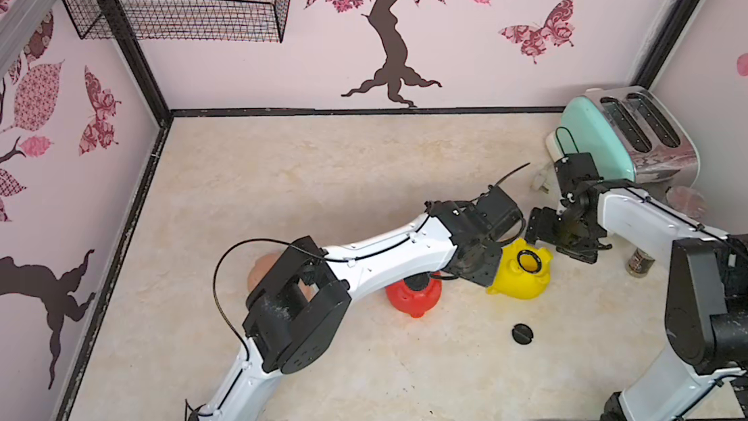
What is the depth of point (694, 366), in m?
0.494
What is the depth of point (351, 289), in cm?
52.4
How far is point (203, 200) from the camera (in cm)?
106.8
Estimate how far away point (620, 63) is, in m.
1.216
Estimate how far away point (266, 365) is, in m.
0.529
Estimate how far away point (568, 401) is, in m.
0.814
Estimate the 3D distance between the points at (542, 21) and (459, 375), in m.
0.770
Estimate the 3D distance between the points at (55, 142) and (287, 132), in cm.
49.3
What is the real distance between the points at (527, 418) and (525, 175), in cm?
50.1
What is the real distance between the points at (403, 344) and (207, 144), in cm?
65.4
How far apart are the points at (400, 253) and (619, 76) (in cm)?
92.8
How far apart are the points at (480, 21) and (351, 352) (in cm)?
74.6
